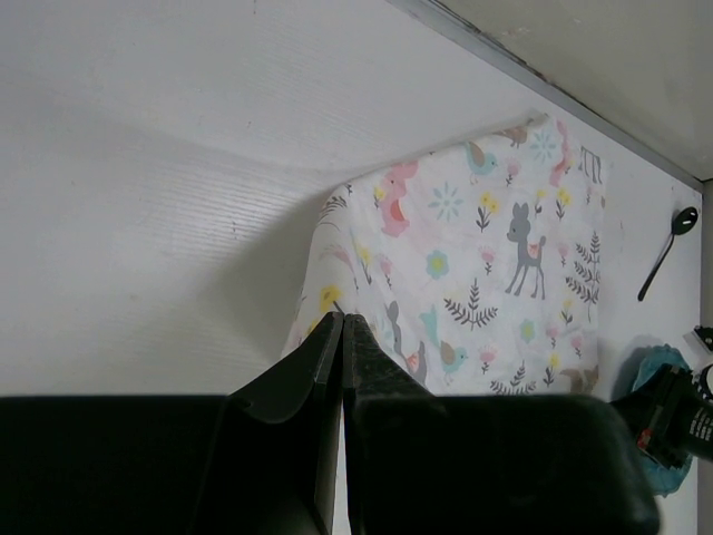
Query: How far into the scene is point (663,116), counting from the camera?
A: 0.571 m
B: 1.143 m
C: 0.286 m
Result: A
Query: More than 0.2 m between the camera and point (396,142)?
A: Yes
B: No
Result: A
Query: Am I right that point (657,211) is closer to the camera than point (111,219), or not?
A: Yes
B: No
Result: B
